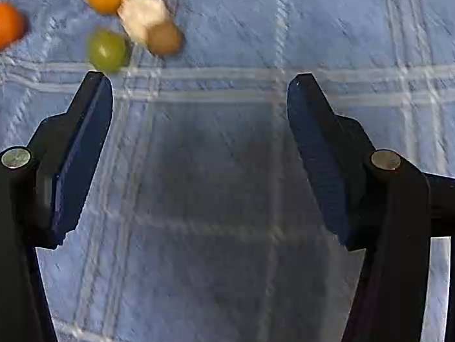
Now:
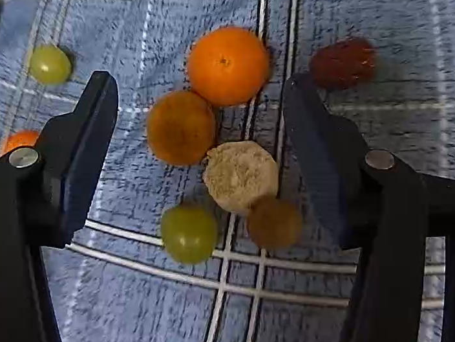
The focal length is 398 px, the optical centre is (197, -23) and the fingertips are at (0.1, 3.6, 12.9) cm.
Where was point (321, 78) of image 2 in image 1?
out of view
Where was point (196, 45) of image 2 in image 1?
out of view
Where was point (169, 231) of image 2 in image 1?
[94, 47]
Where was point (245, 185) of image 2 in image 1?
[145, 14]
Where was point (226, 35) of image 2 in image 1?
out of view
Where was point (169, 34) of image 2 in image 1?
out of view
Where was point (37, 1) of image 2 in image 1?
out of view
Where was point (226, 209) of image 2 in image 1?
[132, 35]
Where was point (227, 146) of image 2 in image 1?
out of view
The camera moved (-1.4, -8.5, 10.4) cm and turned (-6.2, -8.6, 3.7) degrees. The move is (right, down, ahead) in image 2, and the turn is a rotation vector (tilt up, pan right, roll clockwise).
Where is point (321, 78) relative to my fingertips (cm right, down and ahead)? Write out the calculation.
In image 1: out of view, so can't triangulate
Estimated depth ≈ 16.0 cm
Right of the camera ≈ 5.3 cm
Down from the camera ≈ 4.3 cm
Offset = (right, down, depth) − fingertips = (5.3, 4.3, 16.0) − (0.1, 3.6, 12.9) = (5.2, 0.7, 3.1) cm
Between the fingers? no
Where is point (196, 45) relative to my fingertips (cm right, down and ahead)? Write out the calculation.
In image 1: out of view, so can't triangulate
Estimated depth ≈ 17.6 cm
Right of the camera = (x − centre x) × depth / focal length = (196 − 197) × 17.6 / 398 = 0.0 cm
Down from the camera = (y − centre y) × depth / focal length = (45 − (-23)) × 17.6 / 398 = 3.0 cm
Offset = (right, down, depth) − fingertips = (0.0, 3.0, 17.6) − (0.1, 3.6, 12.9) = (-0.1, -0.6, 4.7) cm
Between the fingers? no
